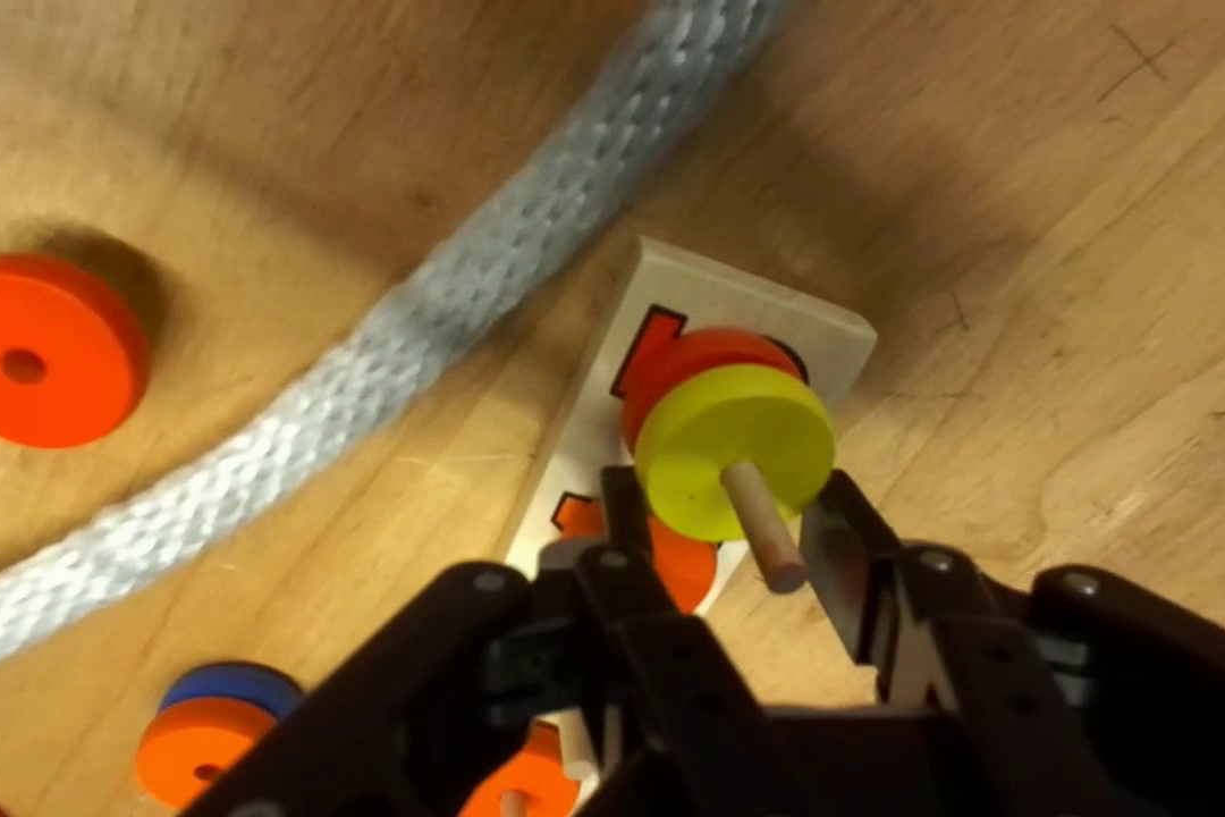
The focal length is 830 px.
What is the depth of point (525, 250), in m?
0.156
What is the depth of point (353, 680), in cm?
9.8
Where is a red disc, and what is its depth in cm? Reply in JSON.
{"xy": [31, 336], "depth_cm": 14.5}
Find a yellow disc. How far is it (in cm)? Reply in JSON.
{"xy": [741, 415], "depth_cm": 14.8}
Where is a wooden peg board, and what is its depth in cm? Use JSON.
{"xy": [686, 293], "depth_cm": 16.0}
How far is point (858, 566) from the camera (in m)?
0.141
